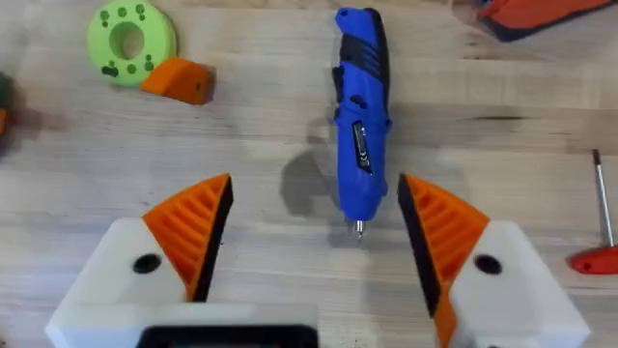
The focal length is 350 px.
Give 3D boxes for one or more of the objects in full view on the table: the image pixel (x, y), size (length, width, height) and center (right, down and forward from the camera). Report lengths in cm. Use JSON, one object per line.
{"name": "orange plastic piece", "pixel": [180, 78], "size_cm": [3.7, 2.7, 8.5], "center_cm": [-11.8, -8.8, 33.5]}

